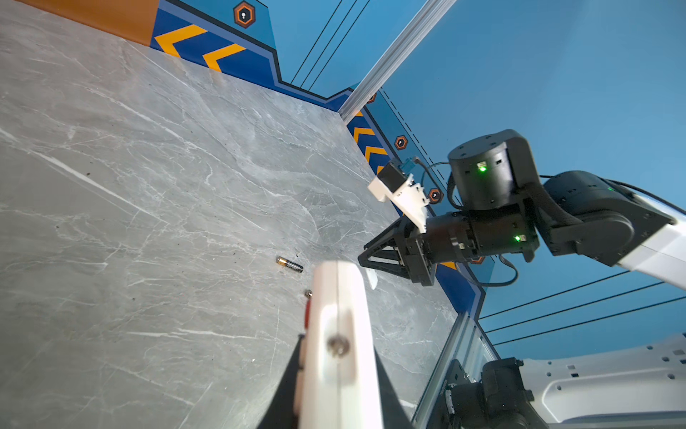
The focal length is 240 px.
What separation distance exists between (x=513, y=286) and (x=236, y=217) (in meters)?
0.712

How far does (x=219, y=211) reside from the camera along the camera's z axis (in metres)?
0.343

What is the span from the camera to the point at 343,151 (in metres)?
0.711

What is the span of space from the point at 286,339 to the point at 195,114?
0.365m

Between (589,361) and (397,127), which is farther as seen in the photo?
(397,127)

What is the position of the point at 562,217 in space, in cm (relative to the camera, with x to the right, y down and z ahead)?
(21.6, 0.6, 22.6)

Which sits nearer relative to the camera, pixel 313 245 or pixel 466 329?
pixel 313 245

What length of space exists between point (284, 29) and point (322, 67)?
163mm

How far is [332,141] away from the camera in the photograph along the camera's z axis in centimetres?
69.9

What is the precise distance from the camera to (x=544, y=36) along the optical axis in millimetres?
558

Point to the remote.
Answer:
(338,326)

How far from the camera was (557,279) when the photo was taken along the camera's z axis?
0.586 meters

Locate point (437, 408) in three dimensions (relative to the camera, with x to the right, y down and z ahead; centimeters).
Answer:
(18.4, 32.9, 42.5)

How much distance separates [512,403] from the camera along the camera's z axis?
362mm

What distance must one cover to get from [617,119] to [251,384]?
2.647ft

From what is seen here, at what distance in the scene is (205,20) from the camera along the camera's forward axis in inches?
17.70

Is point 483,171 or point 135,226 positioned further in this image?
point 135,226

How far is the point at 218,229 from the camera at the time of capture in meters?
0.330
